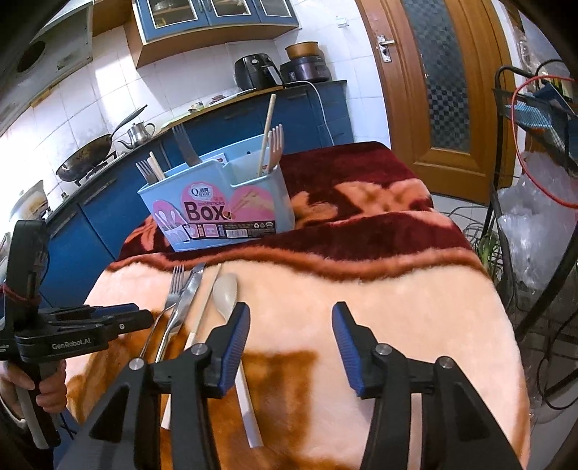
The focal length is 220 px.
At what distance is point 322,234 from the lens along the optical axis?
0.754ft

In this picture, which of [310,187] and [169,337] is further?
[310,187]

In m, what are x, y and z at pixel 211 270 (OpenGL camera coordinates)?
(-0.087, -0.022, -0.236)

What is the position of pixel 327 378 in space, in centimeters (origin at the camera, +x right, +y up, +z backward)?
(2.3, -8.0, -12.1)

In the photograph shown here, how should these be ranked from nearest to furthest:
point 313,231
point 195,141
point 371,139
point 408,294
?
point 408,294, point 313,231, point 195,141, point 371,139

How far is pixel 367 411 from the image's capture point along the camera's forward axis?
0.316ft

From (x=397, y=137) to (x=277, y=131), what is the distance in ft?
4.27

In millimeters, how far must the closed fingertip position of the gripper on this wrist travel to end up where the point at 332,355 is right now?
42

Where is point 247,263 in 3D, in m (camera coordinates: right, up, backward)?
(-0.045, -0.013, -0.230)

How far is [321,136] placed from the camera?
120.4cm

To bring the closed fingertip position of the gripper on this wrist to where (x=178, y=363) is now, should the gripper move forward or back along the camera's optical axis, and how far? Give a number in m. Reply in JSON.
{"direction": "back", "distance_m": 0.063}

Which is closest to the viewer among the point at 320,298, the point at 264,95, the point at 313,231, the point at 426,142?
the point at 320,298

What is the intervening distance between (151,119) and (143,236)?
3.338ft

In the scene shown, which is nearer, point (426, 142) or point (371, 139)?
point (426, 142)

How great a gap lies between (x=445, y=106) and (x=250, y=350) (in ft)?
4.61

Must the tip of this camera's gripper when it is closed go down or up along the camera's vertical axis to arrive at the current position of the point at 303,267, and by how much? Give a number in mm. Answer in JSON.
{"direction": "up", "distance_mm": 21}

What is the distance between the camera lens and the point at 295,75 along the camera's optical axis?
109.4 centimetres

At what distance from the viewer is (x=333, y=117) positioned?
122.2 cm

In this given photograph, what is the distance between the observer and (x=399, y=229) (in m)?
0.20

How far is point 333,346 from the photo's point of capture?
0.451ft

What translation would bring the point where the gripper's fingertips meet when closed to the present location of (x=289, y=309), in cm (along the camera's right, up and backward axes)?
(-0.2, -0.9, -4.2)

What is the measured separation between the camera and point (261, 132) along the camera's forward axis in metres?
0.93

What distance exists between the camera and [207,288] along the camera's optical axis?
8.50 inches

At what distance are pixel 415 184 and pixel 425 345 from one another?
0.746ft

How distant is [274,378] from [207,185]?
19.7 centimetres

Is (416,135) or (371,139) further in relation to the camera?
(371,139)

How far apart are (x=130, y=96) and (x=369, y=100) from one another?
1478 mm
